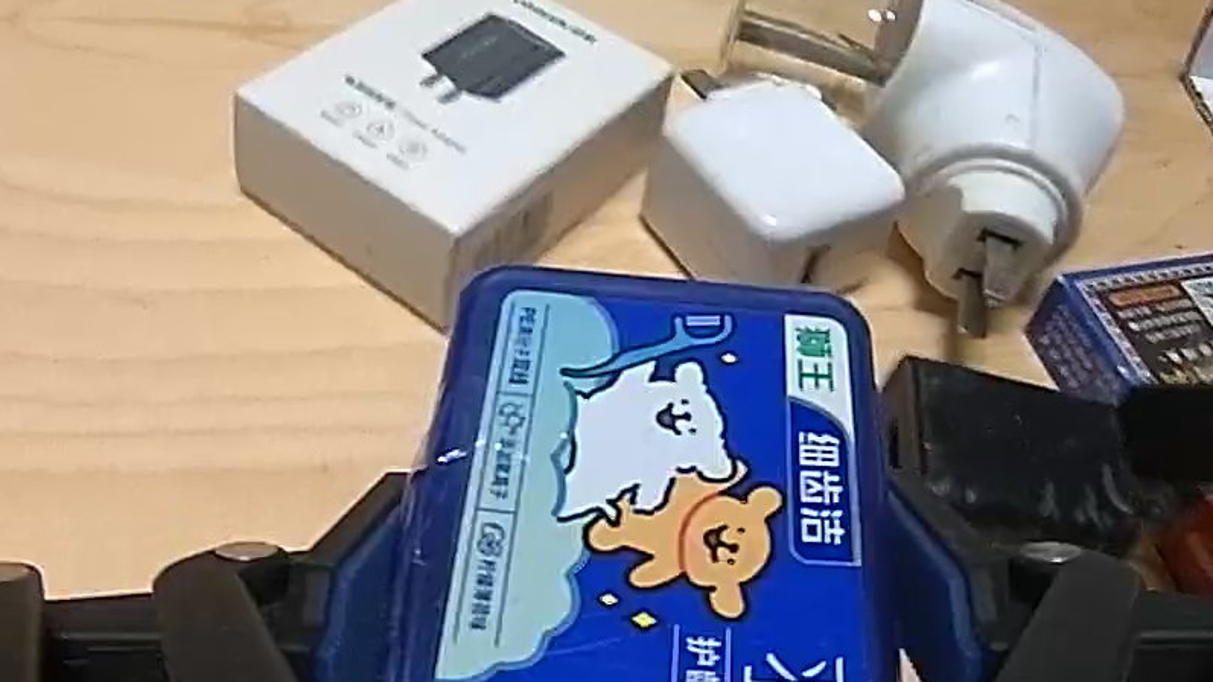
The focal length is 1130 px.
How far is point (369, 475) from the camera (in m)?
0.184
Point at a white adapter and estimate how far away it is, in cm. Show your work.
Location: (760, 184)
Opposite edges: (649, 165), (901, 201)
Size in the image = sqrt((901 - 649)^2 + (201 - 165)^2) = 255 px
Actual size: about 5.1 cm
Distance = focal length * actual size / size in the image = 1130 * 5.1 / 255 = 22.6 cm
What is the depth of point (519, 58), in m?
0.232
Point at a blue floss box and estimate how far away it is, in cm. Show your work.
Location: (641, 611)
Opposite edges: (404, 556), (882, 552)
Size in the image = sqrt((882 - 404)^2 + (556 - 552)^2) = 478 px
Actual size: about 5.4 cm
Distance = focal length * actual size / size in the image = 1130 * 5.4 / 478 = 12.8 cm
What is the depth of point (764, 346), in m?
0.146
